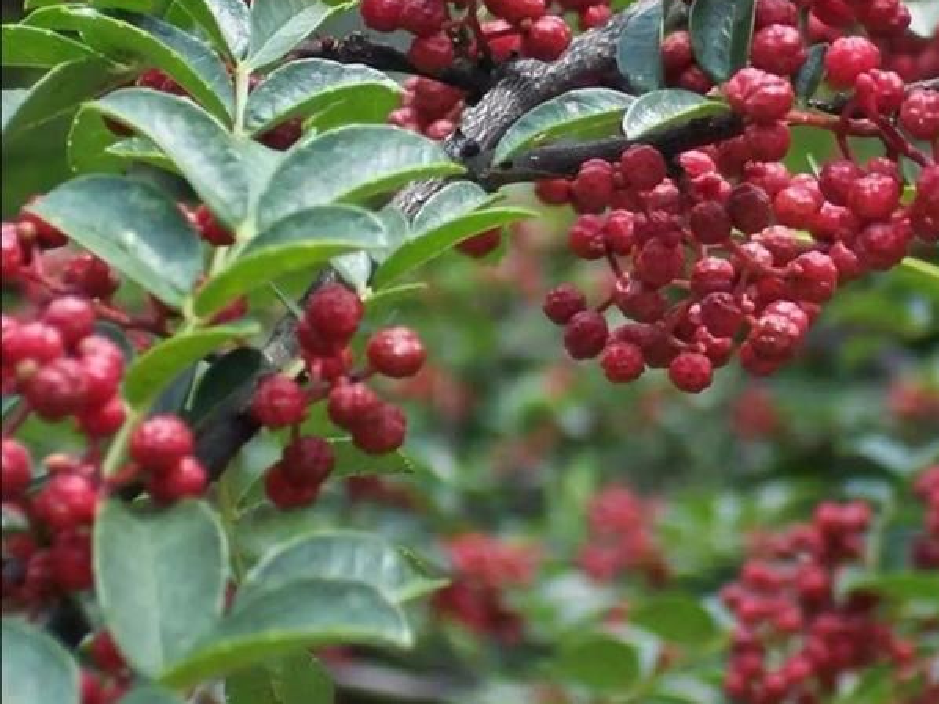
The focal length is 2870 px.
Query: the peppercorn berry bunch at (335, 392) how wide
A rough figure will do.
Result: 14 millimetres
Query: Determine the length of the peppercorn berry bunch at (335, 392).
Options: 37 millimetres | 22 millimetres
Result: 22 millimetres
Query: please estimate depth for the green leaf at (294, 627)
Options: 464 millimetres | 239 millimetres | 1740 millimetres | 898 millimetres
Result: 239 millimetres
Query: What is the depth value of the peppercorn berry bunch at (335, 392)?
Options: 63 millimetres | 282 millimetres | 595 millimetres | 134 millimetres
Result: 282 millimetres
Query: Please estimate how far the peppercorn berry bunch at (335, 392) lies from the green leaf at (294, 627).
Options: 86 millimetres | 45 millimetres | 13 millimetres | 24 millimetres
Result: 45 millimetres
